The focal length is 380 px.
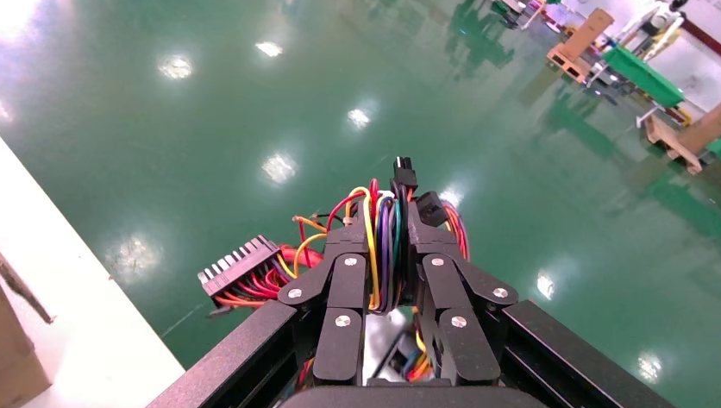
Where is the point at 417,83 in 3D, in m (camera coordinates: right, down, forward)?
(0.402, -0.848, 2.649)

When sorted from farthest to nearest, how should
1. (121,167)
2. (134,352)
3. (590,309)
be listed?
(590,309)
(121,167)
(134,352)

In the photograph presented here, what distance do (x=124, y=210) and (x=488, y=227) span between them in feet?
5.19

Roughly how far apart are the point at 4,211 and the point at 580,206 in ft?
9.08

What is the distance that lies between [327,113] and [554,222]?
1.47 metres

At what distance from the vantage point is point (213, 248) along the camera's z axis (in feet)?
4.15

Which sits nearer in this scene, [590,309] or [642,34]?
[590,309]

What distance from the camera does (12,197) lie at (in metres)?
0.56

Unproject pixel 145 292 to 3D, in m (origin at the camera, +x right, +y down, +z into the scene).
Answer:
(-0.635, 0.262, 1.104)

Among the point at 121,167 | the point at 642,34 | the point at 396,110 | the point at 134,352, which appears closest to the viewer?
the point at 134,352

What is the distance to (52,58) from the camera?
1513mm

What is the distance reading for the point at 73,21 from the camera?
169.5 cm

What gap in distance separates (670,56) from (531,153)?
4646mm

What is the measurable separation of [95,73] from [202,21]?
758mm

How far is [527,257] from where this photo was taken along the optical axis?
189.4 cm

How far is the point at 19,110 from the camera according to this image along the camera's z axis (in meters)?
1.30

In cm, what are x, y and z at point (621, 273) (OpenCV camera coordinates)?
(153.2, 40.6, 217.7)

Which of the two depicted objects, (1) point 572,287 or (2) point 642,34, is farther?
(2) point 642,34

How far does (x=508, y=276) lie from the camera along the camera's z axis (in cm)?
173.6

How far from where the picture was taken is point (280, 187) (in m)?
1.56

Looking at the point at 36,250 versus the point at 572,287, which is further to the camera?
the point at 572,287

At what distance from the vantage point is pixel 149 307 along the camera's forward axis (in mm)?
1076

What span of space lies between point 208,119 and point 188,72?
33.3cm
